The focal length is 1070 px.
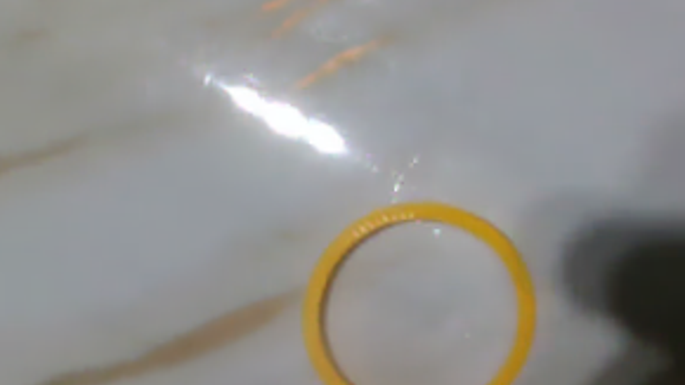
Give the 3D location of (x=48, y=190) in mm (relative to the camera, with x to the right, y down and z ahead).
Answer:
(-74, 0, 283)

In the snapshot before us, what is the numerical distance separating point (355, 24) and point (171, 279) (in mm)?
81

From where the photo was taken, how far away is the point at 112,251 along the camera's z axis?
28.2 centimetres

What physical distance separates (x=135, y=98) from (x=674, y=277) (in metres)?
0.15

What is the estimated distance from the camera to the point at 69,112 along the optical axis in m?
0.28

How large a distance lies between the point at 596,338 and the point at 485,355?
0.03m

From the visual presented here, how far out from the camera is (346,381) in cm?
27.7

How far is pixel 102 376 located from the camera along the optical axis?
283mm

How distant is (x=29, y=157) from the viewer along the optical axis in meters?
0.28

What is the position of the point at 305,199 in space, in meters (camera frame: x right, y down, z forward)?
(-0.009, 0.002, 0.277)

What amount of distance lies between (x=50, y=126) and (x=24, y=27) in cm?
2.6

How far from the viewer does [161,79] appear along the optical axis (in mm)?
280

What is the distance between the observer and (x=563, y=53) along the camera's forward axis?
0.27m

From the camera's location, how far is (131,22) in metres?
0.28

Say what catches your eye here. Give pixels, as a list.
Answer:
- ring [421,317]
